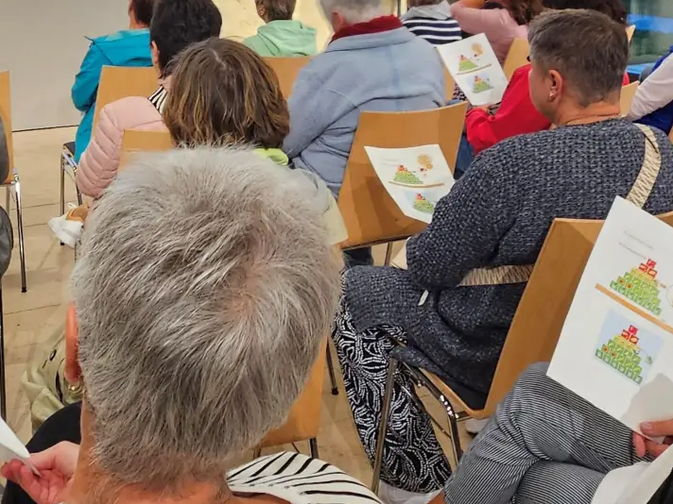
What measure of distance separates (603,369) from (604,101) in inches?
31.2

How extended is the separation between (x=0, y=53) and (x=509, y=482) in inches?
236

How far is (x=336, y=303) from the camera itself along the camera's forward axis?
106 centimetres

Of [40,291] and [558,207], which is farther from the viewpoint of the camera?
[40,291]

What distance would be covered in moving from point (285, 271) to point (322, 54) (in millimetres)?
2554

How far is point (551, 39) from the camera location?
225 centimetres

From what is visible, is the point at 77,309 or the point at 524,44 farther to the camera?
the point at 524,44

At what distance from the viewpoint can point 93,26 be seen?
7273 millimetres

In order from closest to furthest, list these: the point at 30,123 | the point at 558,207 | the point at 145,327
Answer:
the point at 145,327
the point at 558,207
the point at 30,123

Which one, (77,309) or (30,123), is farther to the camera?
(30,123)

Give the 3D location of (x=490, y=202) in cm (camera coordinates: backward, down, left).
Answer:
(-201, -9, -29)

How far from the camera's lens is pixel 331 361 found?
3409 mm

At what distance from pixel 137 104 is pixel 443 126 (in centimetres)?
98

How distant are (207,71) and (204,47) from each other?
0.28 feet

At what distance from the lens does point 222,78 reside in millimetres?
2306

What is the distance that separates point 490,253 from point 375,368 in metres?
0.52

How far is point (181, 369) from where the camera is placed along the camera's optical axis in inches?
37.6

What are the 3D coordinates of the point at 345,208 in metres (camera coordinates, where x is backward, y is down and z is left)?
(-3.27, -0.14, -0.03)

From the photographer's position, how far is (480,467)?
5.94ft

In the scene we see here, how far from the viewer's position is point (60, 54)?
7187mm

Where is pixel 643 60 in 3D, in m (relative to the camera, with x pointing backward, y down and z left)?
(-9.04, -1.65, -2.64)

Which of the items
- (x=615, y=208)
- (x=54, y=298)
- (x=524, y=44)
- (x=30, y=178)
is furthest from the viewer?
(x=30, y=178)

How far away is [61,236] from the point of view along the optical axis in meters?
2.34
